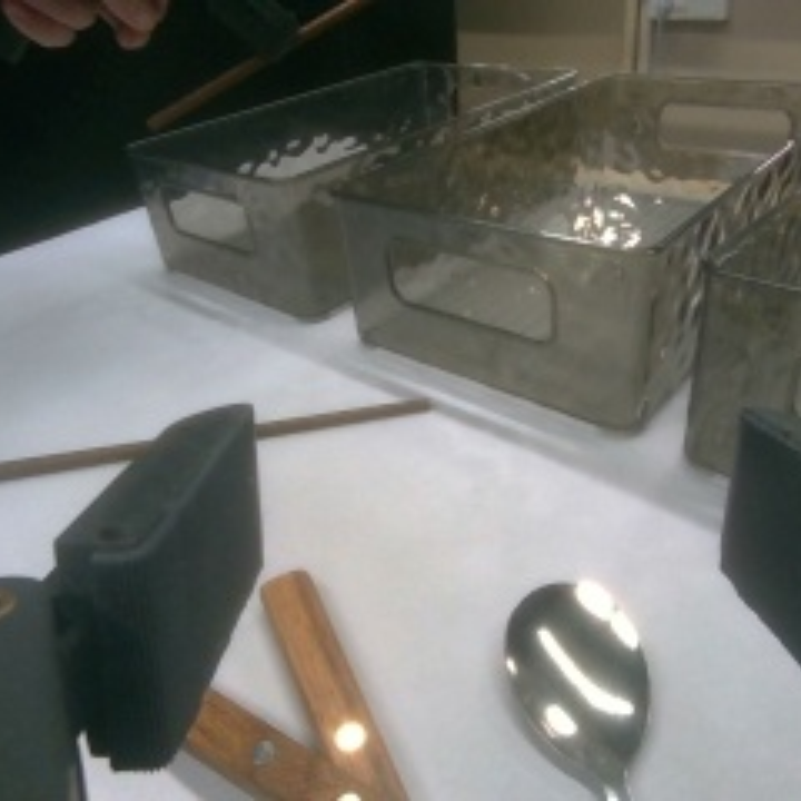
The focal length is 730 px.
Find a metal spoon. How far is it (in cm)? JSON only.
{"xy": [579, 679], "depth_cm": 18.7}
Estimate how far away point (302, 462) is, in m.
0.287
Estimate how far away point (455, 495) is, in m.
0.263
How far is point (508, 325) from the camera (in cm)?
35.8
